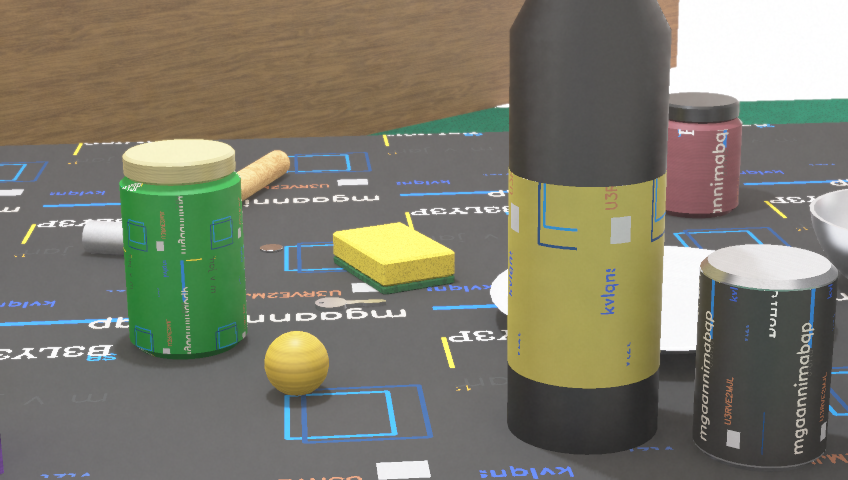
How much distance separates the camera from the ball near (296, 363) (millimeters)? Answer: About 923 millimetres.
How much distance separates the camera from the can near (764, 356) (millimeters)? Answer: About 811 millimetres.
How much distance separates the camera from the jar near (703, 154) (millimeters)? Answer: About 1304 millimetres.
